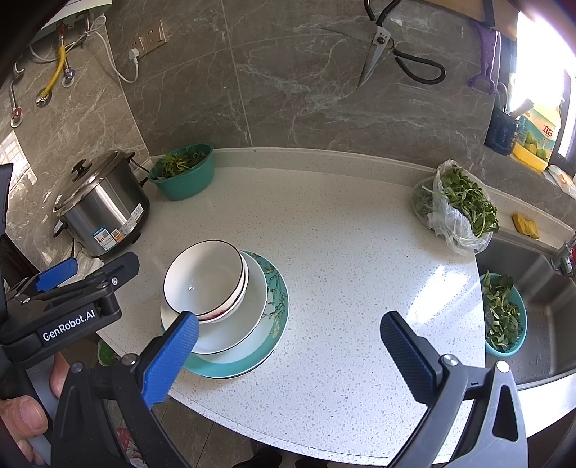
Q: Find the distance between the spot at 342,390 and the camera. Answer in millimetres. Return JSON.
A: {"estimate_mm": 246}
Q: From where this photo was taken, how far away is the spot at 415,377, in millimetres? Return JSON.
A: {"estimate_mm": 64}
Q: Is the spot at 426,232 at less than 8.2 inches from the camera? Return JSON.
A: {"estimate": false}
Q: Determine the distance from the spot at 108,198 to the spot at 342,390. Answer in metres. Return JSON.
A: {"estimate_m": 0.583}
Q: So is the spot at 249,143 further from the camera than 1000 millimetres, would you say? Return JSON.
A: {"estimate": false}
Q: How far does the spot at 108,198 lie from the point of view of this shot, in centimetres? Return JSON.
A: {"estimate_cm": 37.1}
